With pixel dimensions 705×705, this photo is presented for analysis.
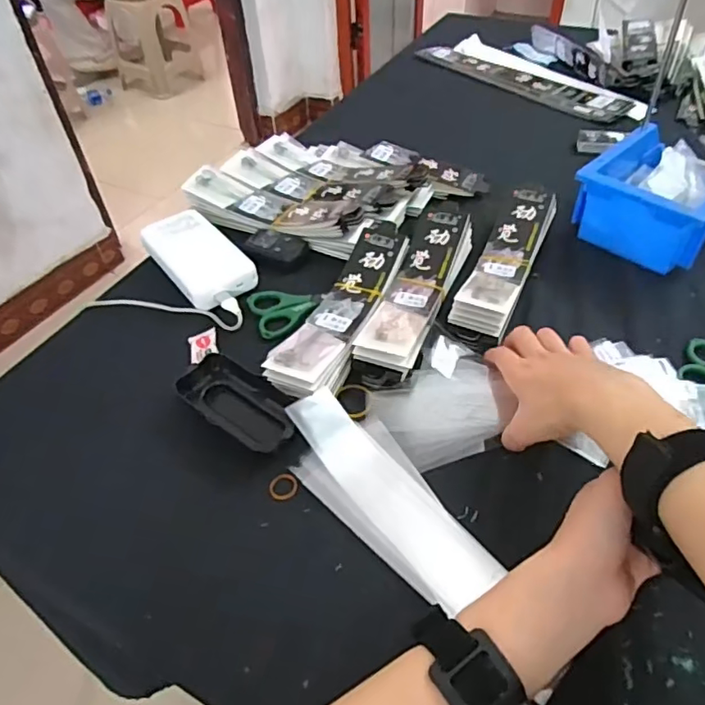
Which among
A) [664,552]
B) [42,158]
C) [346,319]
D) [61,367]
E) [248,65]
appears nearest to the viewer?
[664,552]

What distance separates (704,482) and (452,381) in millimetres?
230

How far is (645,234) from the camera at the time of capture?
1.759 feet

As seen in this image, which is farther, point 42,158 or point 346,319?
point 42,158

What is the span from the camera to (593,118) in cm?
76.9

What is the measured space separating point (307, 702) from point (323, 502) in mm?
124

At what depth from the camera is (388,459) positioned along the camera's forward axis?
16.60 inches

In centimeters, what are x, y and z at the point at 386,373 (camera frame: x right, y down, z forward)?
(2.9, 1.8, 47.0)

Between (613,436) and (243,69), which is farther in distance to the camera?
(243,69)

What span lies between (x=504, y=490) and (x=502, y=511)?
0.055 feet

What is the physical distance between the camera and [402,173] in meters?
0.628

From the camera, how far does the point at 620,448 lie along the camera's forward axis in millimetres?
296

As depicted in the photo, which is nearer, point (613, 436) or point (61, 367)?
point (613, 436)

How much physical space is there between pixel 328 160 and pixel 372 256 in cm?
22.5

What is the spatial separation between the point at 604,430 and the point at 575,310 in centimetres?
23.5

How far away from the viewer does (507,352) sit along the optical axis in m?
0.445

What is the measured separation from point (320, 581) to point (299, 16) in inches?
85.71

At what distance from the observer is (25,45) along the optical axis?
1.338 meters

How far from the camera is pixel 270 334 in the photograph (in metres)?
0.520

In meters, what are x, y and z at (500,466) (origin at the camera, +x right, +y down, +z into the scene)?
(0.110, 0.085, 0.417)

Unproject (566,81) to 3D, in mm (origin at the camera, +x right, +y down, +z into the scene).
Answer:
(320, -406, 838)

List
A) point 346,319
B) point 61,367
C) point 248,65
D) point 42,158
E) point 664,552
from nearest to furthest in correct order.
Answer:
point 664,552 < point 346,319 < point 61,367 < point 42,158 < point 248,65

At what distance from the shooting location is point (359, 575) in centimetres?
36.7
